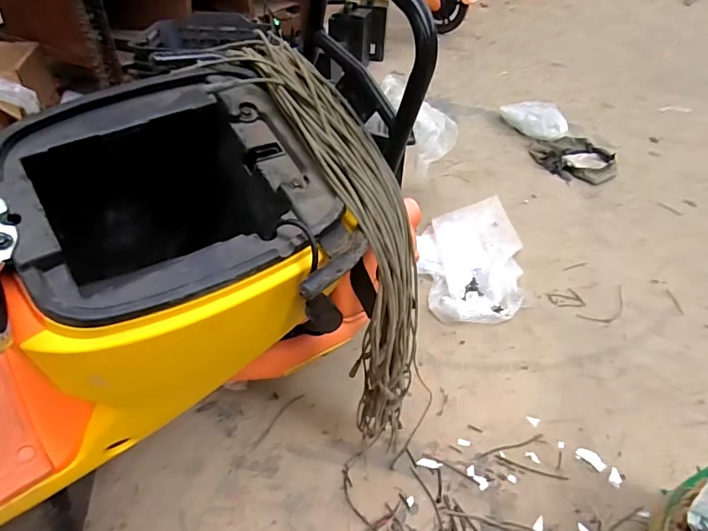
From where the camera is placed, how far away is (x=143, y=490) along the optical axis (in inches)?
30.19

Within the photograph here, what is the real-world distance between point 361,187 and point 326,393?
582 millimetres

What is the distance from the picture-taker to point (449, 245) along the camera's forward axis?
1245 millimetres

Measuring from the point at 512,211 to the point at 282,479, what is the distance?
1.05 m

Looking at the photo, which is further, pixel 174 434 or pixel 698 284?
pixel 698 284

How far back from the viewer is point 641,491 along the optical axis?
2.636 feet

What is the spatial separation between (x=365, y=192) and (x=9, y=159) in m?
0.33

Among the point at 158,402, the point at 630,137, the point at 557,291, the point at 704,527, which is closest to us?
the point at 158,402

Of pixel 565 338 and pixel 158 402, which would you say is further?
pixel 565 338

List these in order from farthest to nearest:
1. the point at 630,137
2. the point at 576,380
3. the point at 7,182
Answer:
the point at 630,137, the point at 576,380, the point at 7,182

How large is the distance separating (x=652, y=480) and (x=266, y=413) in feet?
2.33

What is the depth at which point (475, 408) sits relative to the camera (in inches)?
36.31

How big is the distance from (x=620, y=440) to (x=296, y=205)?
2.641ft

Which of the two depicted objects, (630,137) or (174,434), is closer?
(174,434)

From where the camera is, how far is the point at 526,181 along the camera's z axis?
1.60 metres

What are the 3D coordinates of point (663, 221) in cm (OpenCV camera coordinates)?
(93.6, -13.5, 139.8)

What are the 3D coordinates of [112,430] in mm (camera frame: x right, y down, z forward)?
(-306, 209, 585)

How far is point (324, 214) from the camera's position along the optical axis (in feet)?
1.48

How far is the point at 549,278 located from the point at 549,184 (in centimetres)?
50.1

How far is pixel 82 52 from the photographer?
5.169ft

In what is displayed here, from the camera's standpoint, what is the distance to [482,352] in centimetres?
102.8

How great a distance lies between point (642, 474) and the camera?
2.723ft

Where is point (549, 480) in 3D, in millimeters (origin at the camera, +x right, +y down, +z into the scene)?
(347, 382, 822)
